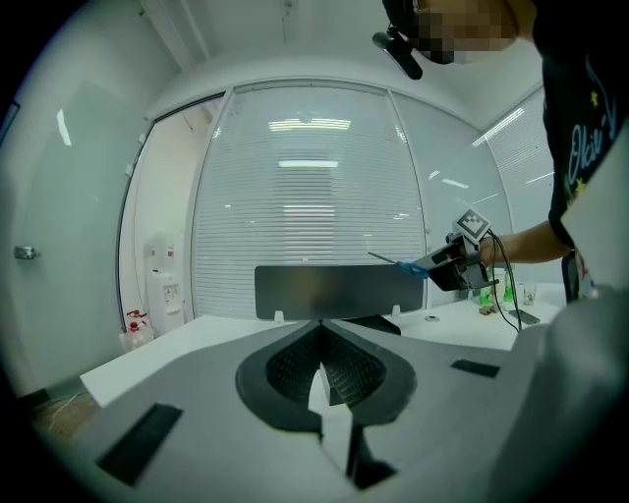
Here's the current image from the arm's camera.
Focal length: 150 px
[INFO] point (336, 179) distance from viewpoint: 70.9 cm
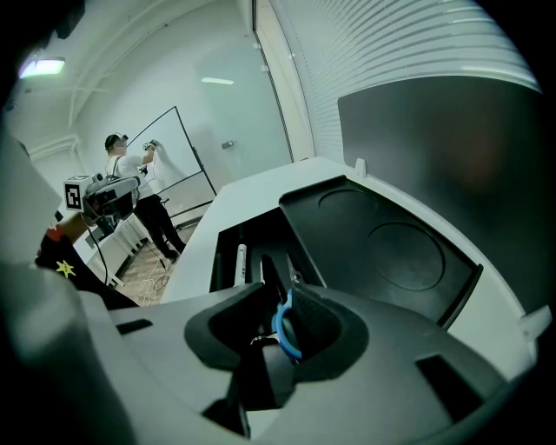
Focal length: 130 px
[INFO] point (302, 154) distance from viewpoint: 175.3 cm
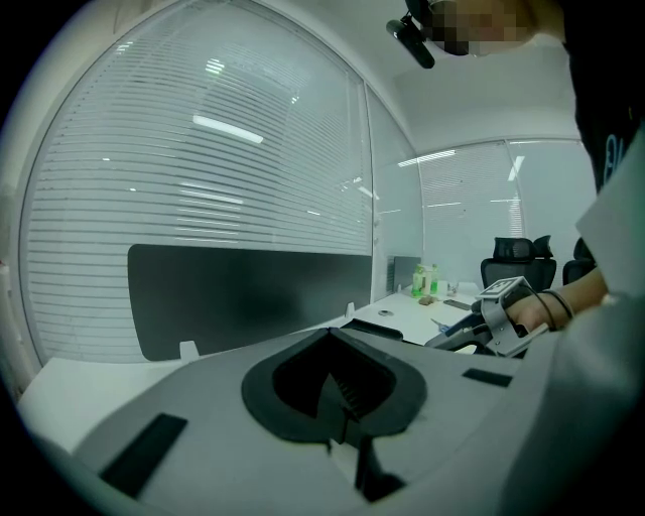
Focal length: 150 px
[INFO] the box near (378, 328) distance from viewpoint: 33.9 cm
